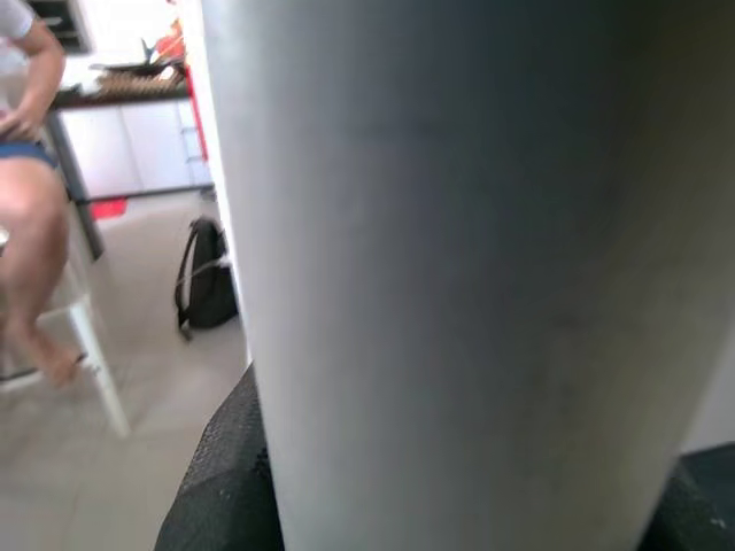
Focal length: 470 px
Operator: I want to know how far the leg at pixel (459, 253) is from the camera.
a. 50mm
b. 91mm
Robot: a.
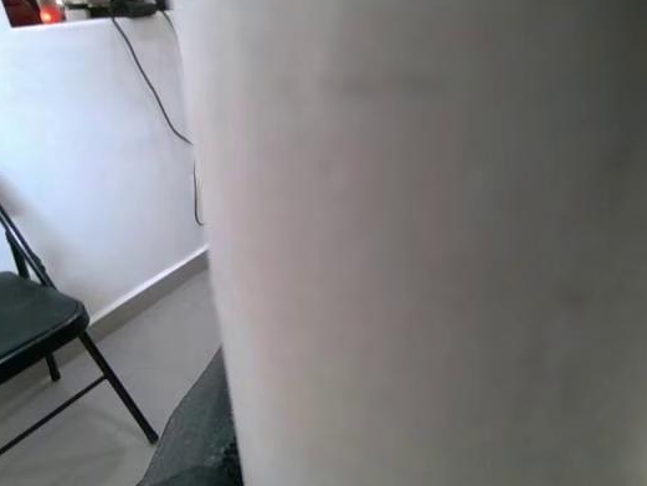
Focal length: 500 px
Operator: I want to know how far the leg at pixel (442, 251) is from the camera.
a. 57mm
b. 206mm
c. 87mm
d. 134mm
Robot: a.
